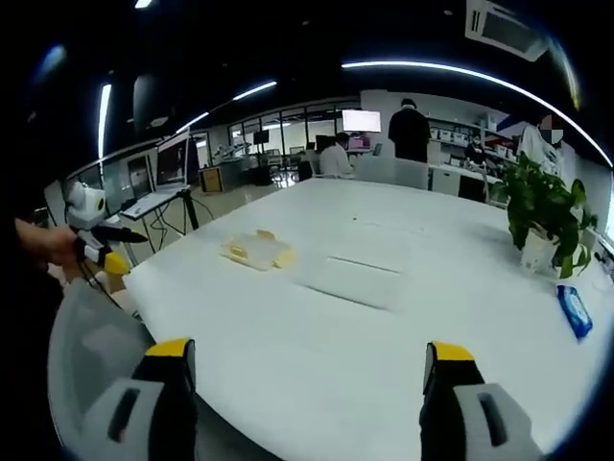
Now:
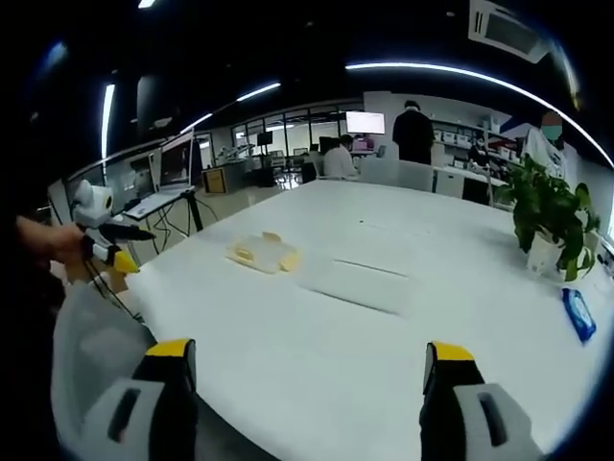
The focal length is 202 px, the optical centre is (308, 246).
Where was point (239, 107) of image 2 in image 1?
[236, 105]
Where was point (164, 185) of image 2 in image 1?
[161, 185]
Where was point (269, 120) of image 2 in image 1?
[265, 119]
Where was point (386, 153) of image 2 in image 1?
[382, 151]
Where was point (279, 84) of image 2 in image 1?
[276, 83]
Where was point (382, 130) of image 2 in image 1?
[378, 128]
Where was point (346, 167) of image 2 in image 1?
[342, 165]
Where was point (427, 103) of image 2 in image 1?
[423, 101]
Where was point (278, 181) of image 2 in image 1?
[275, 180]
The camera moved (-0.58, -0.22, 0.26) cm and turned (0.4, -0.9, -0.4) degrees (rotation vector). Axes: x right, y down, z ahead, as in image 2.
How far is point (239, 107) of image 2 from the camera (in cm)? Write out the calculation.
Same point in image 1: (236, 105)
Lens distortion: too large to triangulate
Estimated depth ≈ 493.0 cm
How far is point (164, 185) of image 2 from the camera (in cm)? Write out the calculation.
Same point in image 1: (161, 185)
Lens distortion: too large to triangulate
Estimated depth ≈ 75.3 cm
